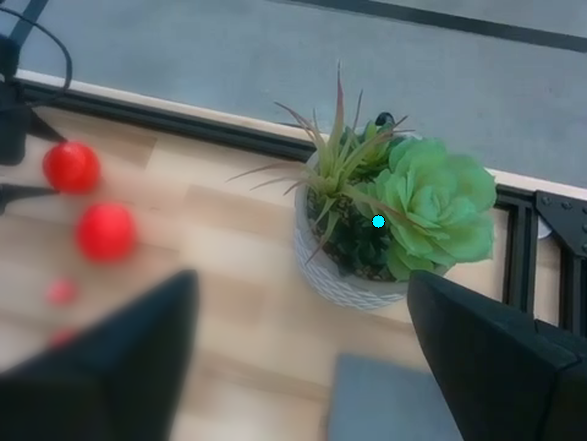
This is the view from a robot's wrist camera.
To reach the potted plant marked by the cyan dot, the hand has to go right.
